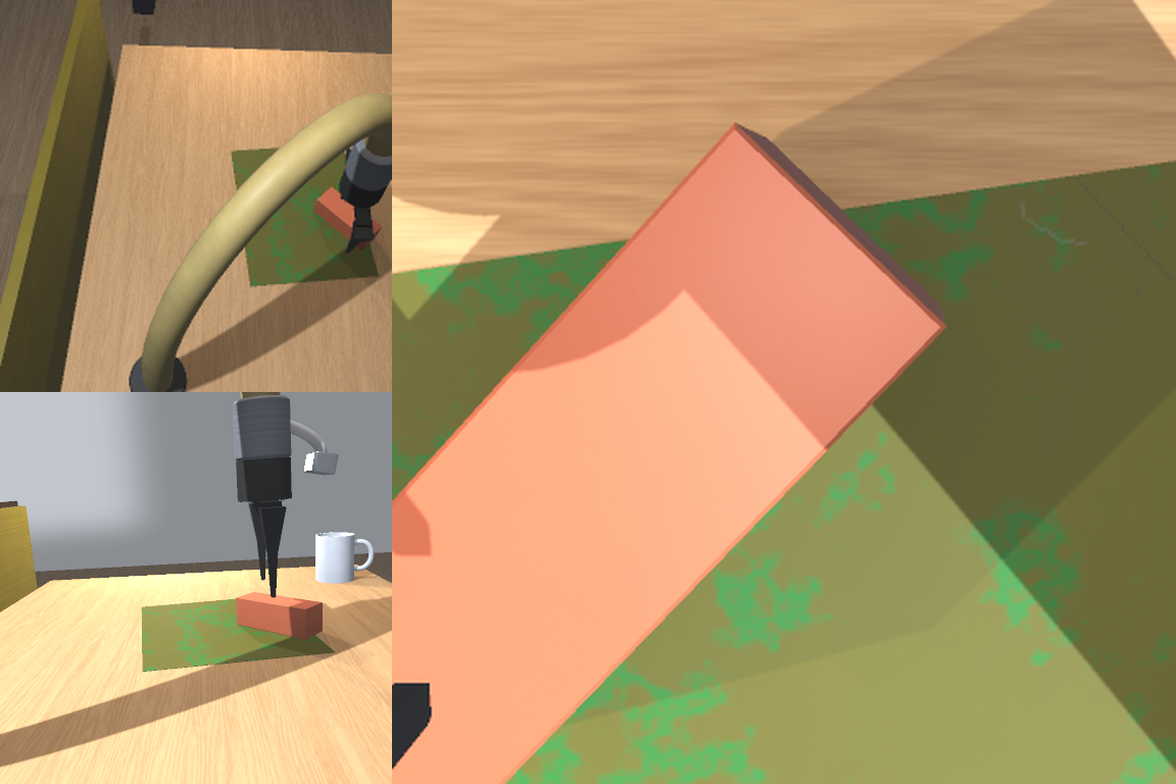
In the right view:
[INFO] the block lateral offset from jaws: Left 1.4 inches
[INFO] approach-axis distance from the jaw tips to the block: 1.0 inches
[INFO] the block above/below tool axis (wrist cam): Up 0.9 inches
